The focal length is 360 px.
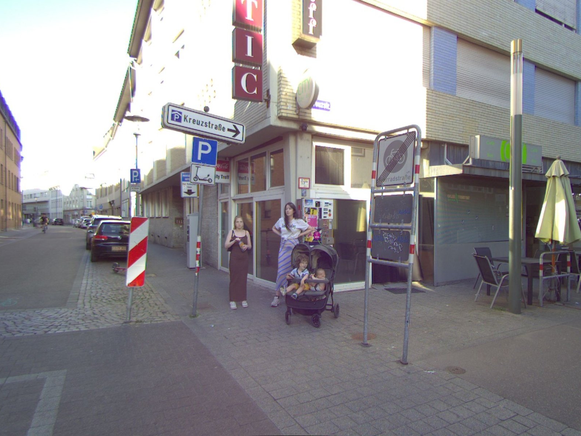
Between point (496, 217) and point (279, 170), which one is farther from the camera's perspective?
point (496, 217)

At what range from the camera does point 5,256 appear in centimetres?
1288

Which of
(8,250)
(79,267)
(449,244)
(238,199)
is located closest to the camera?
(449,244)

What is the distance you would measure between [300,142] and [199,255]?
6.03 metres

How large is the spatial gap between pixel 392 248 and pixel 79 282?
289 inches

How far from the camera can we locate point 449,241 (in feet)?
27.8

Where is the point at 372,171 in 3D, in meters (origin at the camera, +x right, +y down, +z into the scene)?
(1.05, -0.57, 4.55)

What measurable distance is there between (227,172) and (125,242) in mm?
4671

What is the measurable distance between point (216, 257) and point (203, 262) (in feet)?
3.65

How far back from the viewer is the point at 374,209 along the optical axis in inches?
174

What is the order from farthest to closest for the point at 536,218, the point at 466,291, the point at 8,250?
1. the point at 8,250
2. the point at 466,291
3. the point at 536,218

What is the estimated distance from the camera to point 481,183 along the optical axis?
920 centimetres

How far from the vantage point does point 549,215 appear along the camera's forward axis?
664 cm

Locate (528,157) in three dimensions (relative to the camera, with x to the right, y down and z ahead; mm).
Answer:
(5883, -1431, 8757)

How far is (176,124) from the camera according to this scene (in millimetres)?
5635

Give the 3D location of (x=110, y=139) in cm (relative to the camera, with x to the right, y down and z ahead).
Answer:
(-2464, -1035, 4955)

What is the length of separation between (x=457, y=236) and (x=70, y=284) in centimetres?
903

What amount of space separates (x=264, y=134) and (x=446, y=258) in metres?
5.03

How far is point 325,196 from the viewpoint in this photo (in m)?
7.24

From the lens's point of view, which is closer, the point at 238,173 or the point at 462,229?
the point at 462,229

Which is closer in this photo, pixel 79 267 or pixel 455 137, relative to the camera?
pixel 455 137

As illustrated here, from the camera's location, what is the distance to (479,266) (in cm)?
665

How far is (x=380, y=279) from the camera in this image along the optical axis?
8.10 m
